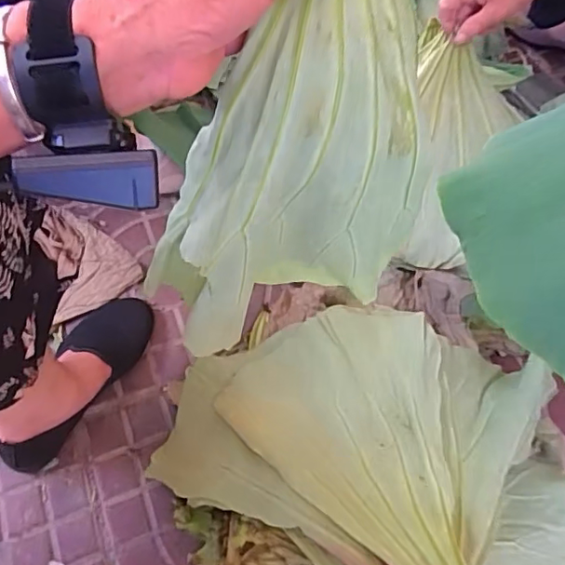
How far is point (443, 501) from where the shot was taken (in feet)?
1.690

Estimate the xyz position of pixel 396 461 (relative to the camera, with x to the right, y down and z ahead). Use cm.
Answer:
(10.1, 16.0, 53.9)

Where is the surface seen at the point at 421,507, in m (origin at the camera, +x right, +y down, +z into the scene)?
(0.114, 0.187, 0.504)

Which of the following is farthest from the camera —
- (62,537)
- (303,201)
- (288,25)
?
(62,537)

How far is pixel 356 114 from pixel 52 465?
1.865ft

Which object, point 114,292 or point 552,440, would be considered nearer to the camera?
point 552,440

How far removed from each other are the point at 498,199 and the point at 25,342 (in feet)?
1.386

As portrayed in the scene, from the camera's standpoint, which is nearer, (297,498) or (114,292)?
(297,498)

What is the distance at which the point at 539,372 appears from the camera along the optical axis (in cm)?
66.9

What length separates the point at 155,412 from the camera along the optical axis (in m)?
0.714

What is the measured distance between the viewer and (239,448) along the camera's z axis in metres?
0.562

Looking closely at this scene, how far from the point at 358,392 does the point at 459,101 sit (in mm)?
411

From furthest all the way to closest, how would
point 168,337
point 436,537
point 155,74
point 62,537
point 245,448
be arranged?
point 168,337, point 62,537, point 245,448, point 436,537, point 155,74

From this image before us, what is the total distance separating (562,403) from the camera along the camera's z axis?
78.3cm

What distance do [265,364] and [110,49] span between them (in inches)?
17.62

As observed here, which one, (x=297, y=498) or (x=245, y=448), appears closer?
(x=297, y=498)

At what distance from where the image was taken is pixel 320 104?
311 mm

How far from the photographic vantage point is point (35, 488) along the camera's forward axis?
665mm

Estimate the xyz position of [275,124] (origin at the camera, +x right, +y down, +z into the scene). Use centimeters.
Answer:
(-0.5, -8.9, 31.2)

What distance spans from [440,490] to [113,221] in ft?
1.814

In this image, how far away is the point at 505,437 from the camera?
0.610m

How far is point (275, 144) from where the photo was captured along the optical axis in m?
0.320

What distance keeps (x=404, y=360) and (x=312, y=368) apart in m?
0.100
